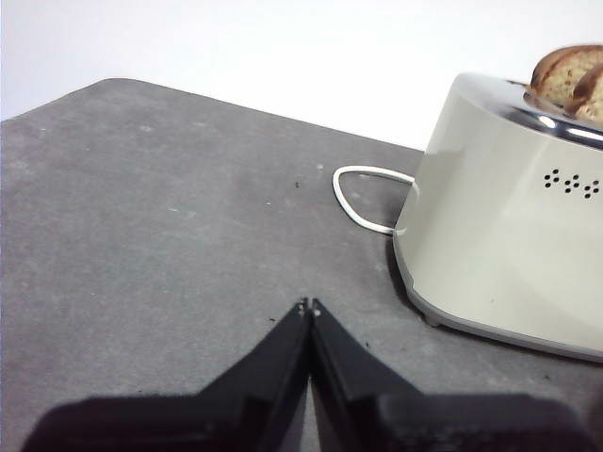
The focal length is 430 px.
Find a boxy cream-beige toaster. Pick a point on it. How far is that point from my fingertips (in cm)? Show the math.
Where the fingertips would meet: at (308, 312), depth ≈ 13.3 cm
Boxy cream-beige toaster: at (497, 233), depth ≈ 29.4 cm
Ahead = object depth - fingertip depth = 29.4 - 13.3 = 16.1 cm
Right of the fingertips ≈ 12.9 cm
Down from the fingertips ≈ -2.2 cm
Total distance = sqrt(ahead^2 + right^2 + down^2) = sqrt(16.1^2 + 12.9^2 + (-2.2)^2) = 20.7 cm
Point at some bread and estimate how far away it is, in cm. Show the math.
Pixel: (558, 72)
Edges: (549, 54), (580, 79)
Apparent size = sqrt((580 - 549)^2 + (79 - 54)^2) = 40 px
Physical size ≈ 3.1 cm
Depth = focal length * physical size / apparent size = 430 * 3.1 / 40 = 33.3 cm
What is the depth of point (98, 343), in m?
0.260
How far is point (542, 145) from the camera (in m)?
0.262
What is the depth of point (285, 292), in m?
0.343
